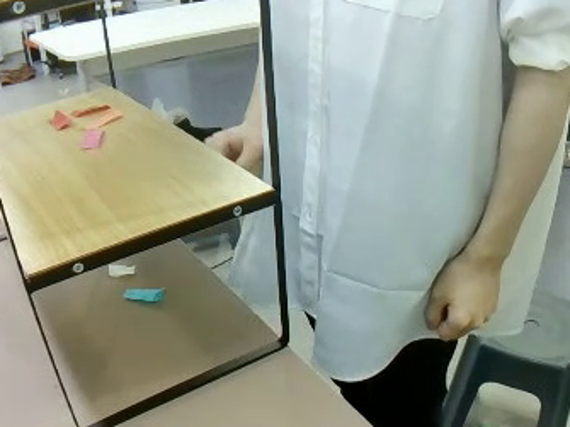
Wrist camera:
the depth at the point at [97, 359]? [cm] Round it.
55 cm.
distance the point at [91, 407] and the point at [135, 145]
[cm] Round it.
25 cm.
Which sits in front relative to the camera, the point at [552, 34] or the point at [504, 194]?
The point at [552, 34].
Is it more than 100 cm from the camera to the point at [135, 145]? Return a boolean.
False
